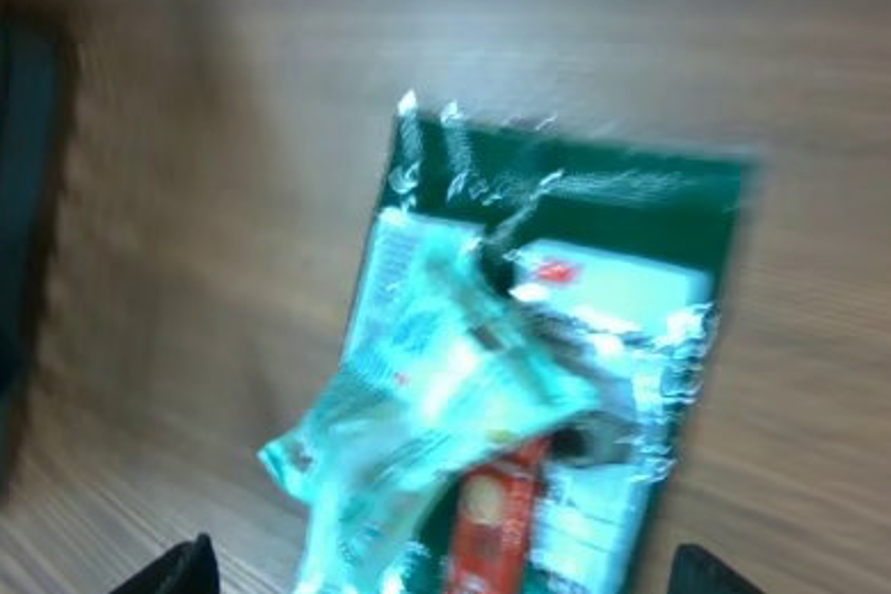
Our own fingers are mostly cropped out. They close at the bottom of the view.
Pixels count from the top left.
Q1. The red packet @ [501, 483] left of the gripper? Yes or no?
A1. no

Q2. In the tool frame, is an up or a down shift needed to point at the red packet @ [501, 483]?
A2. down

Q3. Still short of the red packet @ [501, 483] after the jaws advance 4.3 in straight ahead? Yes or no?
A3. yes

